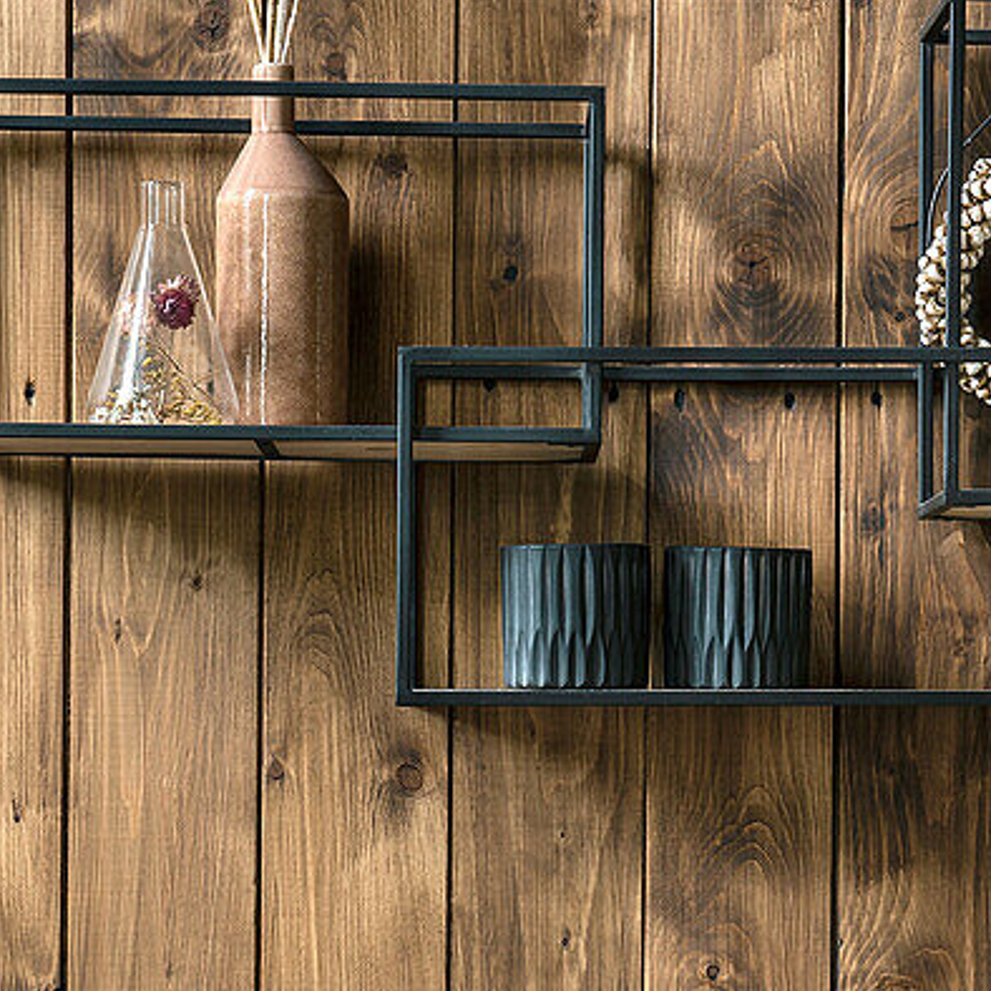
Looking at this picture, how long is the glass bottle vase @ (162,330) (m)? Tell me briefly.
Estimated 0.18 meters.
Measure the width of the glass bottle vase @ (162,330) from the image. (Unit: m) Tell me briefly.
The glass bottle vase @ (162,330): about 0.09 meters.
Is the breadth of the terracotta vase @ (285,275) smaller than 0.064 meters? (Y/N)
N
